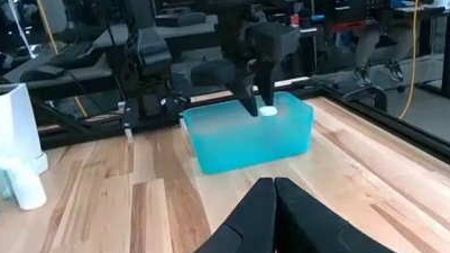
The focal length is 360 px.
Q: How deep is the teal bin at (239, 141) relative to the fingertips, in the gripper's pointing direction (inches)? A rough figure will do.
A: 15 inches
Q: Camera view: the teal bin at (239, 141) left or right of the gripper?
A: left
